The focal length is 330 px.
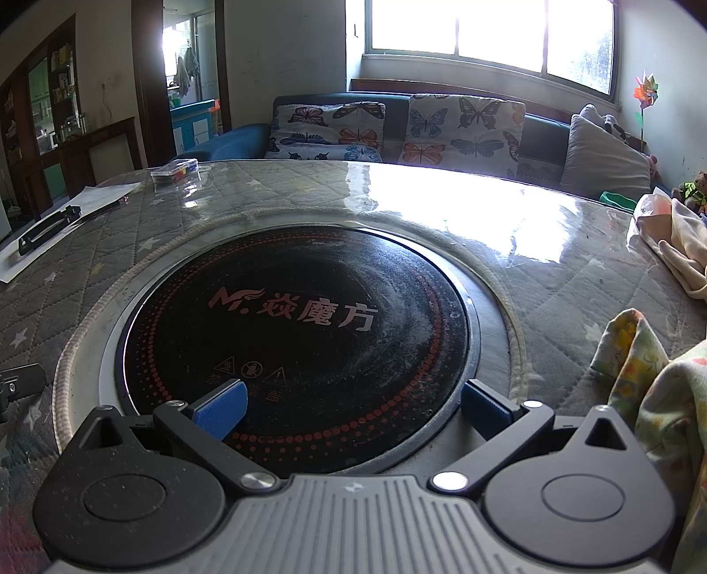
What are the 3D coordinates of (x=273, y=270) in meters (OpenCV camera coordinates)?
(-0.059, -0.028, 0.236)

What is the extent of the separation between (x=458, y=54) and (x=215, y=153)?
1.92 metres

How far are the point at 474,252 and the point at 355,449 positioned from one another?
0.613 feet

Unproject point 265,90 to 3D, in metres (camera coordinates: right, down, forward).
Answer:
(-0.532, -1.304, 1.616)

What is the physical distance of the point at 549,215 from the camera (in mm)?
327

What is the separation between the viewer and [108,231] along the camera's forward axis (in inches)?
12.01

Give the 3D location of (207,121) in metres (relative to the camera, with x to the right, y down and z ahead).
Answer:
(-1.549, -1.962, 2.809)

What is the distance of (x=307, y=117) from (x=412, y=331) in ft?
5.43

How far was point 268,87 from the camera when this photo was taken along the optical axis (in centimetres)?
160.0

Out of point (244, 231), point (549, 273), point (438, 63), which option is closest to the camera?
point (549, 273)

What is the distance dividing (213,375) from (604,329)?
250 mm

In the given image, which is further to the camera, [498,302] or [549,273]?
[549,273]

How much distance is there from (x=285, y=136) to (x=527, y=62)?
1.91 m

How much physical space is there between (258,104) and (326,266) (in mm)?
1958

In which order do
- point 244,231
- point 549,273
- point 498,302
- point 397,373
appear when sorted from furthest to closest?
point 244,231 > point 549,273 > point 498,302 > point 397,373

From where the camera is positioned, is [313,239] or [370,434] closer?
[370,434]

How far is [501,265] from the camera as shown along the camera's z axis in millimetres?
238

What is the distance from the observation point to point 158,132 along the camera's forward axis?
1980 mm

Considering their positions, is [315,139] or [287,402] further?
[315,139]

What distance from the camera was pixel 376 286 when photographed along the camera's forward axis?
0.722 ft

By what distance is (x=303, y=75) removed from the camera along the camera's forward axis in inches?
60.60

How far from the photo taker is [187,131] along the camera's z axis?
2569 millimetres

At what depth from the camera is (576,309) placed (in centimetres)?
19.7
